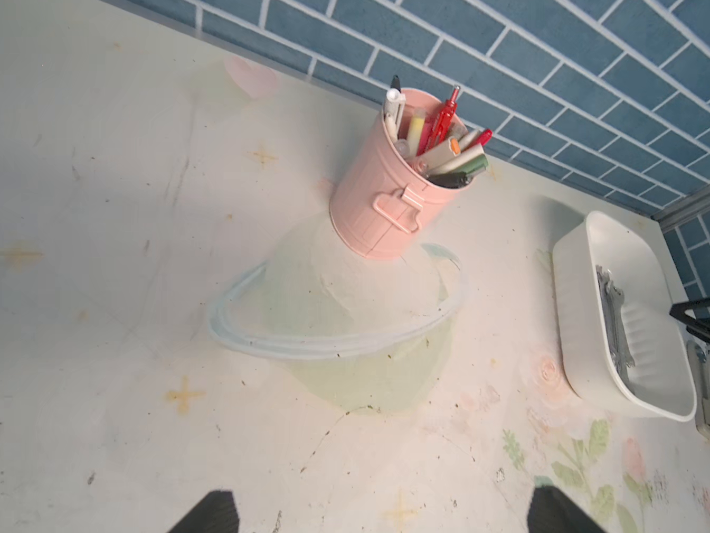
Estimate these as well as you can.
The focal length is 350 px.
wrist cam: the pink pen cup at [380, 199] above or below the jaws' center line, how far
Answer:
up: 1.5cm
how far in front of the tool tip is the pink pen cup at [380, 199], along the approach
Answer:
23.1cm
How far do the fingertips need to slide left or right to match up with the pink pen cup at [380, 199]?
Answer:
left: 0.2cm
